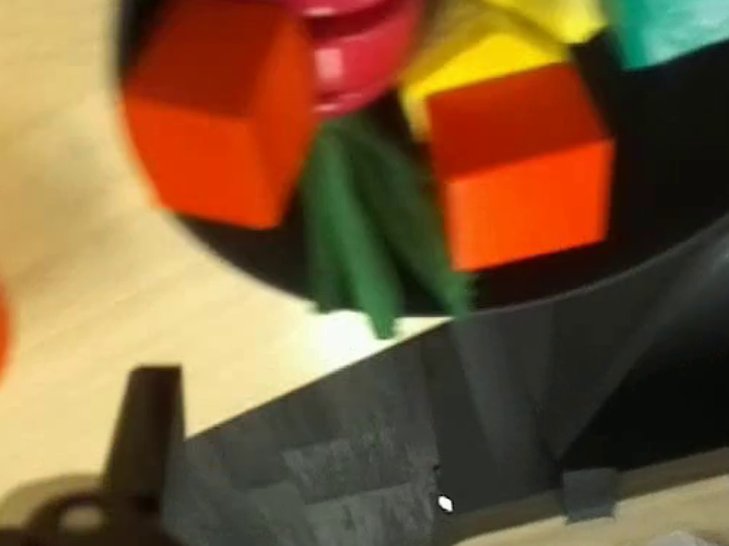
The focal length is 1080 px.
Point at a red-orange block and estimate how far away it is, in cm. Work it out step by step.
Location: (221, 82)
Endpoints: (206, 219), (231, 1)
Span in the image = sqrt((231 - 206)^2 + (219 - 1)^2) = 219 px
Physical span: about 4.5 cm
Depth = focal length * physical span / span in the image = 1080 * 4.5 / 219 = 22.2 cm
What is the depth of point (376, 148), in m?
0.28
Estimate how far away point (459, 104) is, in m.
0.26
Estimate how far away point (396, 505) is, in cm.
194.1
